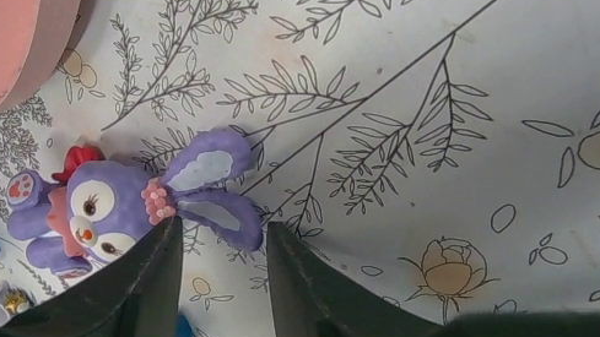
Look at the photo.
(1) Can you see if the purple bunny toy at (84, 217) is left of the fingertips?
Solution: yep
